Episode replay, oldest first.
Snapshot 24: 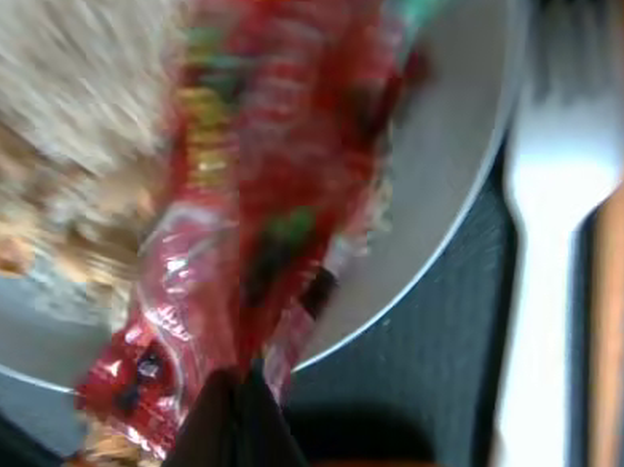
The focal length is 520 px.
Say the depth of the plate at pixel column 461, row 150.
12.9 cm
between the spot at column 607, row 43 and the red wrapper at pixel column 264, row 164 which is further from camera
the spot at column 607, row 43
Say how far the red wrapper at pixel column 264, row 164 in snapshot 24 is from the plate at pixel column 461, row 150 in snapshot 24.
5.1 cm
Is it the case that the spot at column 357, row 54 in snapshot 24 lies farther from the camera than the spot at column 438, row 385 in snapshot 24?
no
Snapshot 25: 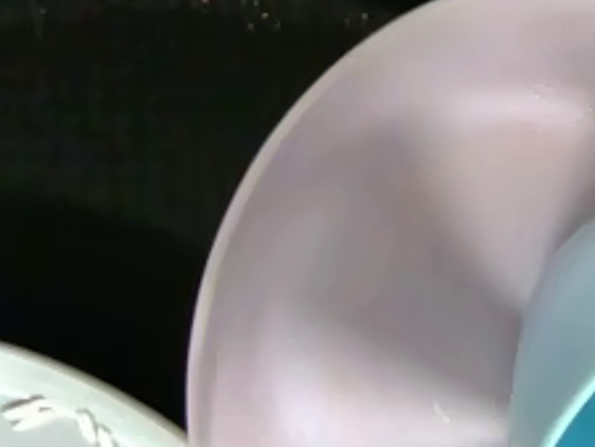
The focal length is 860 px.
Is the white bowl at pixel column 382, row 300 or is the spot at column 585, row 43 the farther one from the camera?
the white bowl at pixel column 382, row 300
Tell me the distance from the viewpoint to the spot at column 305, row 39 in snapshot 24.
11.0 cm
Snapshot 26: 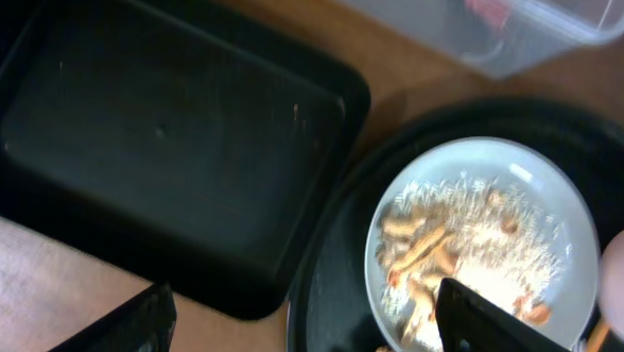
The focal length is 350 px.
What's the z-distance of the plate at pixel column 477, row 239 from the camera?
26.2 cm
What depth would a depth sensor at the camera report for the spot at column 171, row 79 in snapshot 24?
11.2 cm
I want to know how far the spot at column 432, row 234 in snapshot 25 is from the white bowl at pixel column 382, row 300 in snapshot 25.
1.6 cm
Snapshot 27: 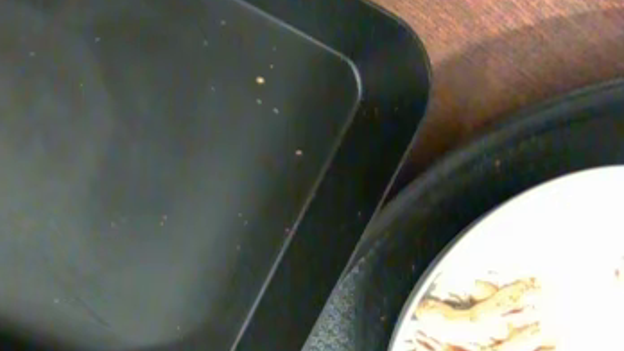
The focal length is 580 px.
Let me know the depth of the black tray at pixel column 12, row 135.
20.2 cm
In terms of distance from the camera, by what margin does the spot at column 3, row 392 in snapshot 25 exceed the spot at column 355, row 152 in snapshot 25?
3.4 cm
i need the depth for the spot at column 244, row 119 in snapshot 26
26.9 cm
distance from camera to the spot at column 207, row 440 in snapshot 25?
11.9 cm
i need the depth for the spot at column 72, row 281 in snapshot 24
14.8 cm
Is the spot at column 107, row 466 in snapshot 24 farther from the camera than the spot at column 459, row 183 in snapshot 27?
no
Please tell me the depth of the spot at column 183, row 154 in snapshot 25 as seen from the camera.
17.5 cm
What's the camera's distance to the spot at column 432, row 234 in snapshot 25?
15.8 cm
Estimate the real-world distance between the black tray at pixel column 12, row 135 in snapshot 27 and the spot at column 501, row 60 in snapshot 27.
19.5 cm
